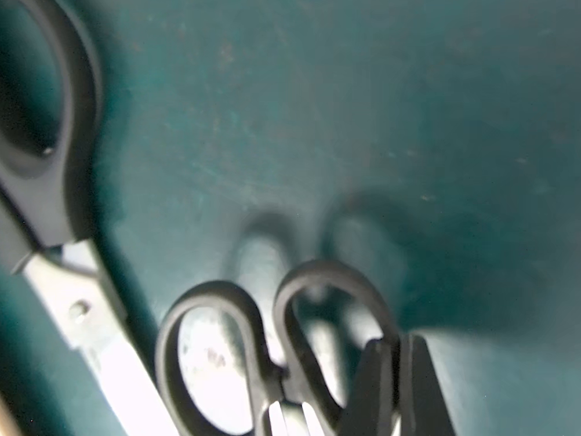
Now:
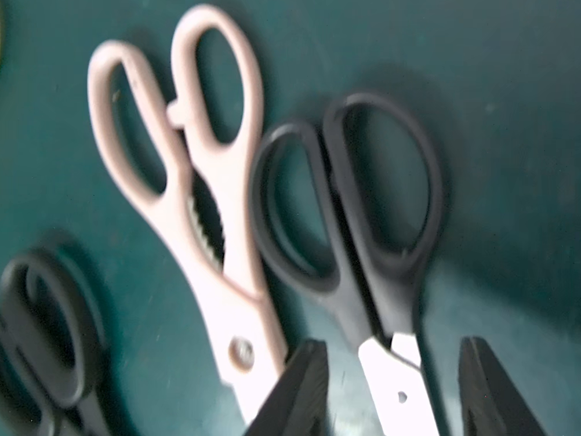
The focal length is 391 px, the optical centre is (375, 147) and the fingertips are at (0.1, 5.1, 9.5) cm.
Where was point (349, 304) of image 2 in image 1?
out of view
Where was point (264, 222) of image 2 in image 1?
out of view
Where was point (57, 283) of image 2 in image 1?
out of view
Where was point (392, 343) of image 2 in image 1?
[62, 255]
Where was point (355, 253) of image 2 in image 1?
out of view
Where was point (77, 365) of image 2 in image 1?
out of view
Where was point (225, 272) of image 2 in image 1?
out of view
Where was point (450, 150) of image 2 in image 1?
[94, 20]
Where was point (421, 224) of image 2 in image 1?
[60, 115]
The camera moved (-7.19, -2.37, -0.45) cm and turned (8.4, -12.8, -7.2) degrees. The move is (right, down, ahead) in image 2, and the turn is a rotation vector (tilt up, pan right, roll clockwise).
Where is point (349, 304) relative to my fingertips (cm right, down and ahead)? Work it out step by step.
Same point in image 1: out of view, so can't triangulate
Estimated depth: about 12.9 cm
Right of the camera: about -0.8 cm
Down from the camera: about 4.8 cm
Offset = (right, down, depth) - fingertips = (-0.8, 4.8, 12.9) - (0.1, 5.1, 9.5) = (-0.9, -0.3, 3.4) cm
Is that point where the fingertips would close? no
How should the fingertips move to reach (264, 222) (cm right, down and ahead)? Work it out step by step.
Same point in image 1: out of view, so can't triangulate
Estimated depth: about 14.1 cm
Right of the camera: about -4.0 cm
Down from the camera: about 2.5 cm
Offset = (right, down, depth) - fingertips = (-4.0, 2.5, 14.1) - (0.1, 5.1, 9.5) = (-4.1, -2.6, 4.6) cm
Is that point where the fingertips would close? no
